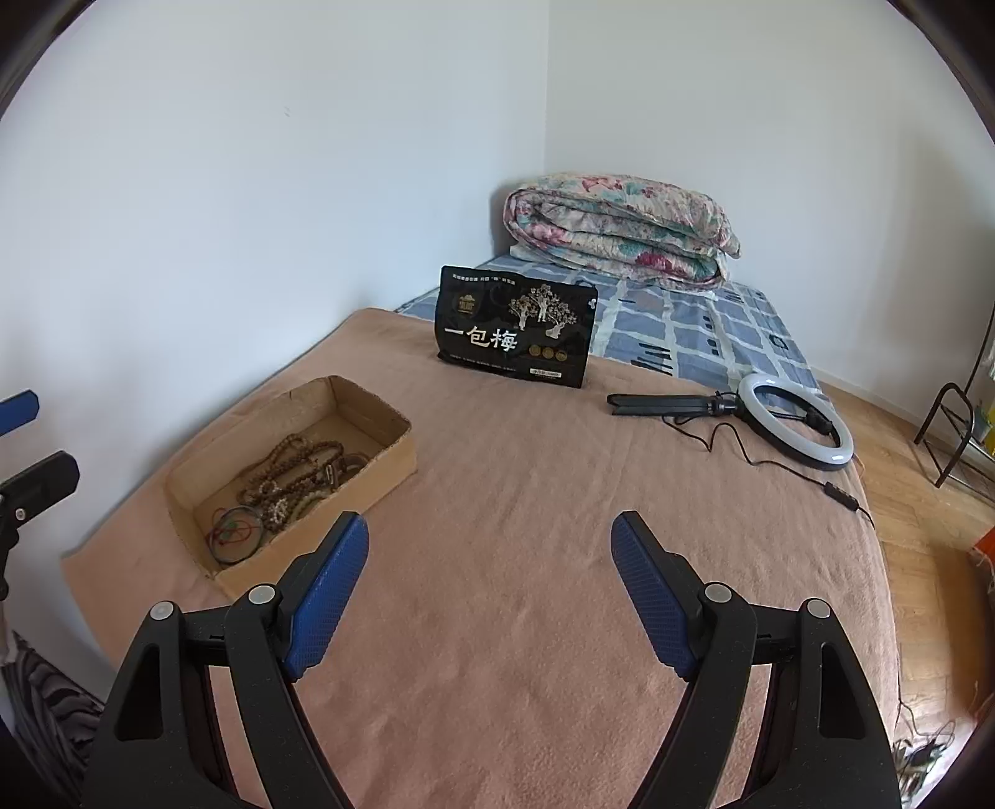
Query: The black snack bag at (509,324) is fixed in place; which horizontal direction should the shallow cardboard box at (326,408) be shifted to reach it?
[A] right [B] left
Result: [A]
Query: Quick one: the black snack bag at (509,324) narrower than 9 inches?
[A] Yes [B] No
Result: [A]
